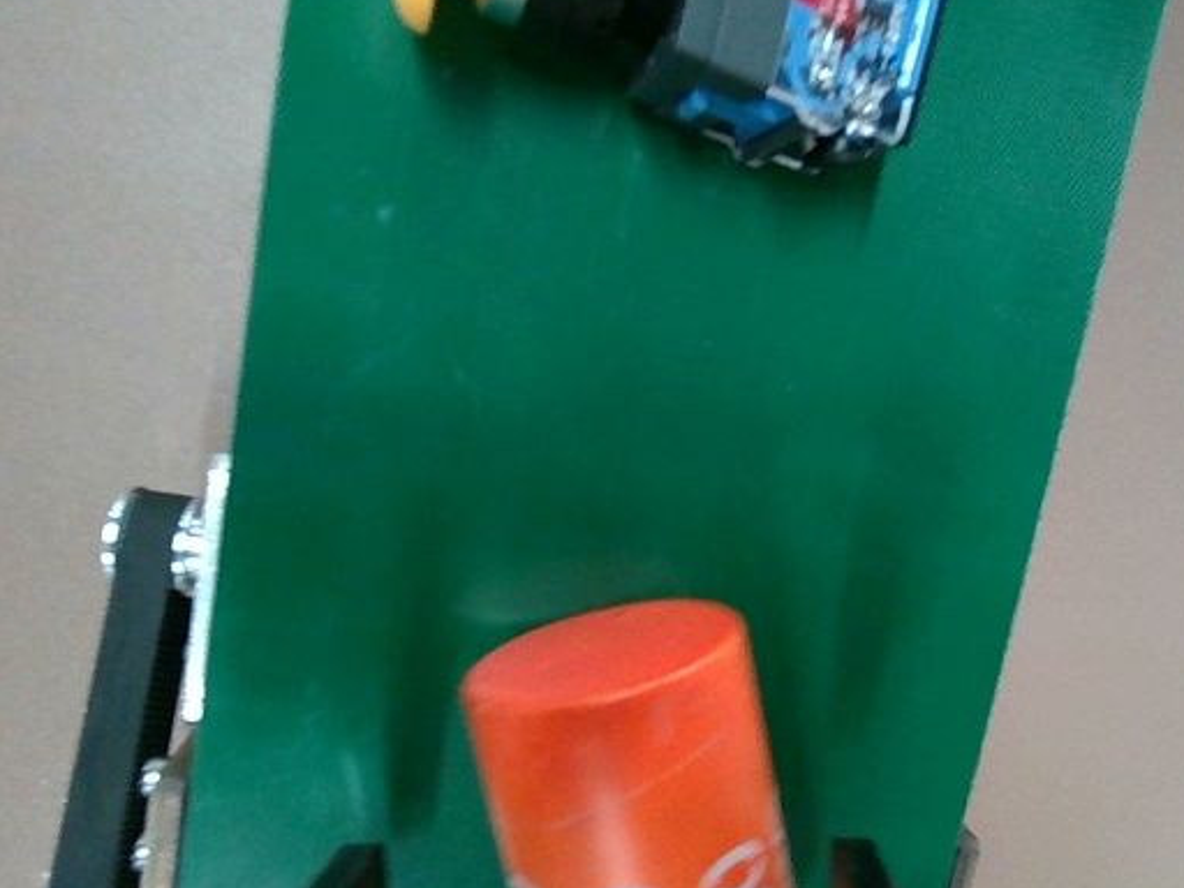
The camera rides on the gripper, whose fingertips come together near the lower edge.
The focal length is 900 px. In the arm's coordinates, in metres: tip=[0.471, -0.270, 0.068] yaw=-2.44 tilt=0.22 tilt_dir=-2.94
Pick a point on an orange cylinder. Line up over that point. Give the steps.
Orange cylinder: pixel (618, 722)
Spot straight below the gripper: (612, 873)
Gap right in the image ≈ -0.002 m
Gap up in the image ≈ 0.042 m
Image right, in the arm's axes = (cos(yaw), sin(yaw)) = (cos(-2.44), sin(-2.44)) = (-0.764, -0.645)
Image up, in the arm's axes = (-sin(yaw), cos(yaw)) = (0.645, -0.764)
Move = gap right * image right + gap up * image up = -0.002 * (-0.764, -0.645) + 0.042 * (0.645, -0.764) = (0.029, -0.031) m
New position = tip + move = (0.471, -0.270) + (0.029, -0.031) = (0.500, -0.301) m
Distance to move = sqrt(0.029^2 + (-0.031)^2) = 0.042 m
Lined up before the move (within 0.02 m)? 0.042 >= 0.02, so no
